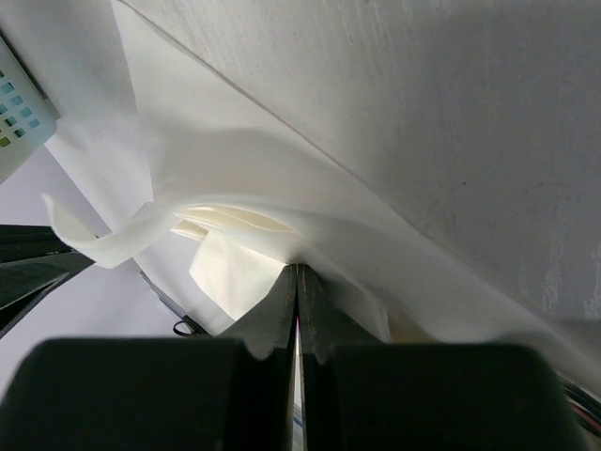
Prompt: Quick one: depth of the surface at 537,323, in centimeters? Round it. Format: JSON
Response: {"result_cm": 8}

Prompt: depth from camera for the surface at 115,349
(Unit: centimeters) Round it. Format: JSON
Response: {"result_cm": 3}

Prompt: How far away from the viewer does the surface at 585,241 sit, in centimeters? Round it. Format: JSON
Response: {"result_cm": 6}

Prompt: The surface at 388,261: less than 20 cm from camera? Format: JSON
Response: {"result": true}

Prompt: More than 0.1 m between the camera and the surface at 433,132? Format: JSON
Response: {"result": false}

